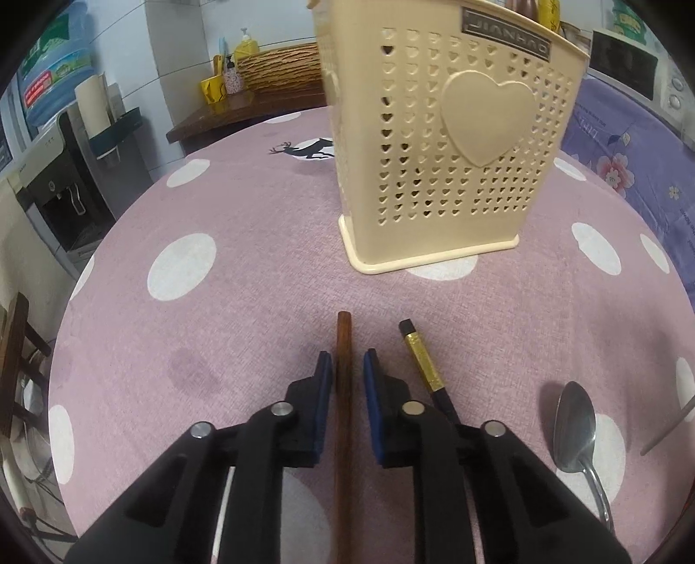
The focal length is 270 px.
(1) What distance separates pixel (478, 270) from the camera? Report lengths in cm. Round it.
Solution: 16 cm.
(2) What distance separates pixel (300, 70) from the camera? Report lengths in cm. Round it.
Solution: 50 cm.
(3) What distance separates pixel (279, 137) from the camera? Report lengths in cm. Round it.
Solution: 32 cm.
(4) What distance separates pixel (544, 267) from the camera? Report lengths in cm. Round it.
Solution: 16 cm.
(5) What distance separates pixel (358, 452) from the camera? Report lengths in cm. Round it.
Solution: 10 cm.
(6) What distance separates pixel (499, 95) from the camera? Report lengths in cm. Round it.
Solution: 8 cm.
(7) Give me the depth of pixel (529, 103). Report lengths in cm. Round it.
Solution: Estimated at 8 cm.
